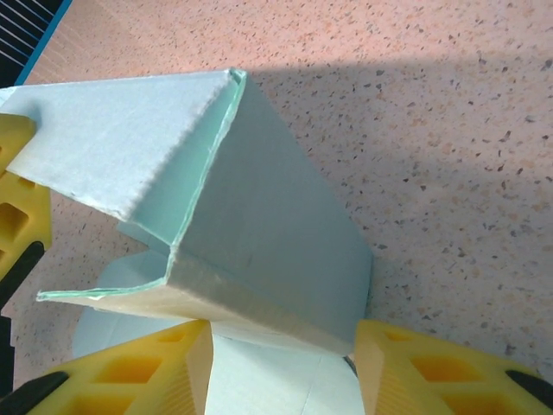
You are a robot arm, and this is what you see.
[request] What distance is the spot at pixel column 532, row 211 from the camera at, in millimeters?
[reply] It's 123 millimeters away.
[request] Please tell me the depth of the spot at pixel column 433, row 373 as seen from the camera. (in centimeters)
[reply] Depth: 7 centimeters.
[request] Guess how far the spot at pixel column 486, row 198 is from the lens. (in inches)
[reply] Its depth is about 5 inches.
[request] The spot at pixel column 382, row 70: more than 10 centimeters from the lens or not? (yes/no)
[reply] yes
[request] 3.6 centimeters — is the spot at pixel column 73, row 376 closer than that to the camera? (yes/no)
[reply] no
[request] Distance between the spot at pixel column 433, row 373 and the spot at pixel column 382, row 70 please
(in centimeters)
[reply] Straight line: 16 centimeters.
